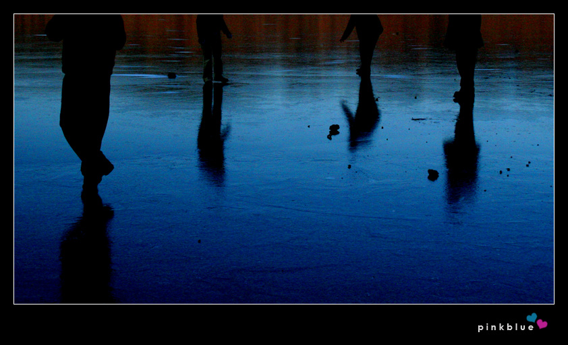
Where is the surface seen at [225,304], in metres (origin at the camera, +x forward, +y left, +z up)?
(4.04, 0.30, -0.69)

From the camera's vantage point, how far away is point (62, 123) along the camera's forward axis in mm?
6590

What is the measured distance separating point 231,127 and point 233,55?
37.8 feet

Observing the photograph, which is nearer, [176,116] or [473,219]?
[473,219]

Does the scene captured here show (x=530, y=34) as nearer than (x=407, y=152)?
No

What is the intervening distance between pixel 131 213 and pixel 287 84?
8678mm

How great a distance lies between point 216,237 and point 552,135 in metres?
5.16

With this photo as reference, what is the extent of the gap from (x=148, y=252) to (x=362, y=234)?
1417 mm

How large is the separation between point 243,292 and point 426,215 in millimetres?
1968

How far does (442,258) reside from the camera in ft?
15.5

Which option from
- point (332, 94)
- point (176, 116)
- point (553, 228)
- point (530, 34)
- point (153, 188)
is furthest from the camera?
point (530, 34)

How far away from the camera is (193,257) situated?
4.74 m

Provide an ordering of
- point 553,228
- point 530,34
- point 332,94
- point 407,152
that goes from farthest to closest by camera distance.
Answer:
point 530,34, point 332,94, point 407,152, point 553,228

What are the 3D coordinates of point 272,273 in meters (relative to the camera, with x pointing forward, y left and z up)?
(4.47, 0.07, -0.58)

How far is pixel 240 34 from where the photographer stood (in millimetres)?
30906

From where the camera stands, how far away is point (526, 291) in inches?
166

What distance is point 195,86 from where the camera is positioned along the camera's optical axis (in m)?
13.7

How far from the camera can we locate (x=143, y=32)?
103ft

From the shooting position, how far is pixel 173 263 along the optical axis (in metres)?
4.64

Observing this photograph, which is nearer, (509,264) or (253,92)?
(509,264)

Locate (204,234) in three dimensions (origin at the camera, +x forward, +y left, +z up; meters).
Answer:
(5.19, 0.54, -0.42)

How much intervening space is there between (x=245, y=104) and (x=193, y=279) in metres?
7.28

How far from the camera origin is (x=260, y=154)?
779cm
